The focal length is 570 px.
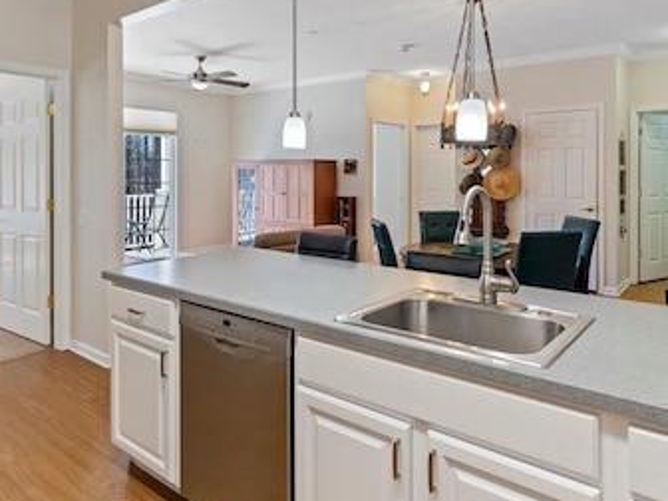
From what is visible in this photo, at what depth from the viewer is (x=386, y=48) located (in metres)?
5.77

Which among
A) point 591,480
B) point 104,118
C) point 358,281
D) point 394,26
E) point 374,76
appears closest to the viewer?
point 591,480

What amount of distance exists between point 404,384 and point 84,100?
10.6 ft

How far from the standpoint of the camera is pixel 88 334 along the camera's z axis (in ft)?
12.9

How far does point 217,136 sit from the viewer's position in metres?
8.42

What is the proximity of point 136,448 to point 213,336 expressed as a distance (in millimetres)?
753

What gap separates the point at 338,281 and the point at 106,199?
2.08 m

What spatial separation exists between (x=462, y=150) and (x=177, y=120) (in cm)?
393

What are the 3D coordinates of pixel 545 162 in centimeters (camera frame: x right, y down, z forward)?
(235, -102, 642)

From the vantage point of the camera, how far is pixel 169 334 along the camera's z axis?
2.17 meters

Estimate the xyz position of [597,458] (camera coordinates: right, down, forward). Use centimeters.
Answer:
(55, 43, 128)

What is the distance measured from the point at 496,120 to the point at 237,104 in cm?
513

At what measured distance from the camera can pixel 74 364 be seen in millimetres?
3809

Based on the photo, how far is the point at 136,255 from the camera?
768 centimetres

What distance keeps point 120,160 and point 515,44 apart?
4.24 m

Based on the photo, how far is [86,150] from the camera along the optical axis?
149 inches

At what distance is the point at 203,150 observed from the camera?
8231mm

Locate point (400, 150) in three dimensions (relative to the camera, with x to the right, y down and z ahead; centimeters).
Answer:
(90, -141, 779)

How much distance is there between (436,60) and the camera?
20.9 feet

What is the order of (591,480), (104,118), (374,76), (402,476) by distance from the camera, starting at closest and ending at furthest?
(591,480)
(402,476)
(104,118)
(374,76)

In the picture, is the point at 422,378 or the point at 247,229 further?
the point at 247,229

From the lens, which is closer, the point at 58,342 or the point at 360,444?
the point at 360,444

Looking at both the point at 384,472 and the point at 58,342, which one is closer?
the point at 384,472
